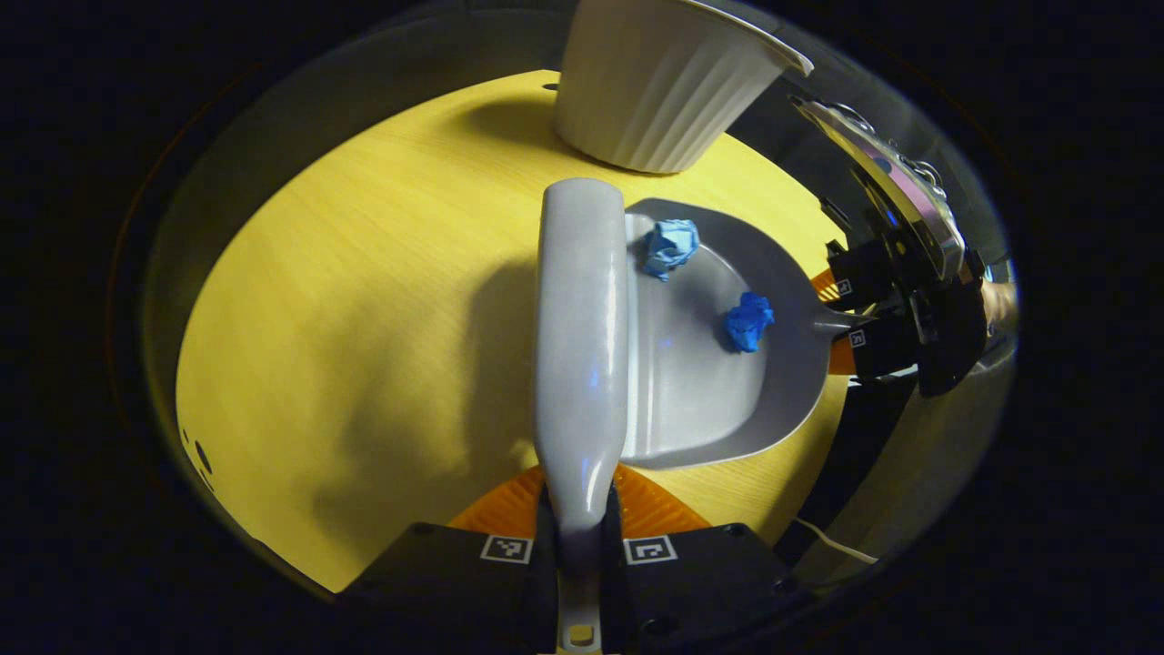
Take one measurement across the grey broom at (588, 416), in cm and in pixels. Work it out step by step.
True size ≈ 3.1 cm
Edges: (533, 415), (624, 417)
Apparent size = sqrt((624 - 533)^2 + (417 - 415)^2) = 91 px
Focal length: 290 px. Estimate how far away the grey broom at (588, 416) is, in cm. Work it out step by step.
Distance from the camera = focal length * true size / apparent size = 290 * 3.1 / 91 = 9.9 cm
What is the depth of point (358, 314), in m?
0.17
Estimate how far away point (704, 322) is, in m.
0.22
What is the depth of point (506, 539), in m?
0.07
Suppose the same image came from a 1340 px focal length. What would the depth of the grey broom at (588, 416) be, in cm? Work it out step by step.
Distance from the camera = focal length * true size / apparent size = 1340 * 3.1 / 91 = 45.6 cm
